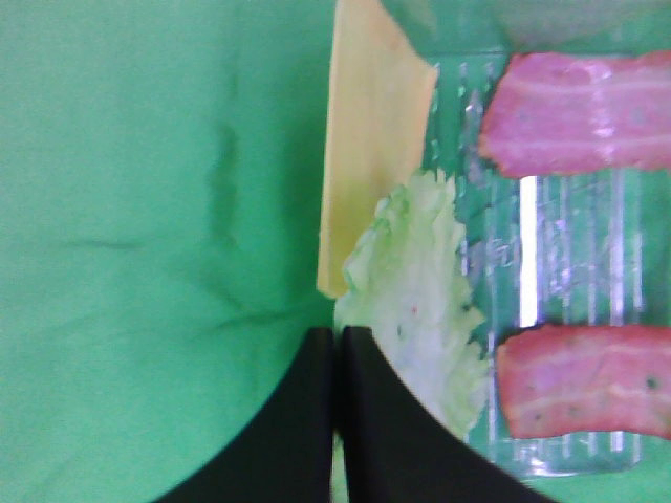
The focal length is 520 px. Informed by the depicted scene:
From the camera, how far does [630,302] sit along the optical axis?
0.22 m

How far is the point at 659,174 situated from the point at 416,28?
0.378 ft

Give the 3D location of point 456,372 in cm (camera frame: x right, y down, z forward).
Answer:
(4.3, 5.0, 18.1)

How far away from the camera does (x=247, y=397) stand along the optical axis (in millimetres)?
206

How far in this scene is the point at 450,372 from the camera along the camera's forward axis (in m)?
0.18

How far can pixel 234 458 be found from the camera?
6.9 centimetres

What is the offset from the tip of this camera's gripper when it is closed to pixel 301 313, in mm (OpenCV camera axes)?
(-13, 3, 86)

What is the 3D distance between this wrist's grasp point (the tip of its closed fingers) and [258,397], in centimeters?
9.8

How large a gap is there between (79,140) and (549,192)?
188mm

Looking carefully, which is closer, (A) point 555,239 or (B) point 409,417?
(B) point 409,417

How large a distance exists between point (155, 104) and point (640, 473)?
25.3cm

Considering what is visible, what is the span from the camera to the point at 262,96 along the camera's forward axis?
0.671 ft

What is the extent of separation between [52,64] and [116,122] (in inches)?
1.23

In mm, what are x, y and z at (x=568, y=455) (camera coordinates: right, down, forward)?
(98, 95, 218)

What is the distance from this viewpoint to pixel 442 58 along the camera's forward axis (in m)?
0.21

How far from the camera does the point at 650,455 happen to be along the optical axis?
0.22 m

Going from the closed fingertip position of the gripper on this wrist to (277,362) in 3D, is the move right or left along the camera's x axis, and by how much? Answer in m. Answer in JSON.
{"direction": "left", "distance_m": 0.022}

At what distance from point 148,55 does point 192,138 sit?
0.04 meters

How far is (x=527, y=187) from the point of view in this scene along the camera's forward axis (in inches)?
8.45

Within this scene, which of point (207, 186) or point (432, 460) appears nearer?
point (432, 460)

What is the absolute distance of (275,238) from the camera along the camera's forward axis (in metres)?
0.21

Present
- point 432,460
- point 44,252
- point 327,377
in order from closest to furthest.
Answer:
point 432,460 → point 327,377 → point 44,252

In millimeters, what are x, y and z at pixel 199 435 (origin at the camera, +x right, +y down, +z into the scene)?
(-52, 81, 205)

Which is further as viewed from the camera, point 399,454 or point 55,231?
point 55,231

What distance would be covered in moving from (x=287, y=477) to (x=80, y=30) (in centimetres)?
19.2

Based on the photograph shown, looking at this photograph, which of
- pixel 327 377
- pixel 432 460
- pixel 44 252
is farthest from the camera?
pixel 44 252

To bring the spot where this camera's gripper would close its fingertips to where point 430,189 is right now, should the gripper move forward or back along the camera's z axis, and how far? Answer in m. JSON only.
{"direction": "forward", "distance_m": 0.057}
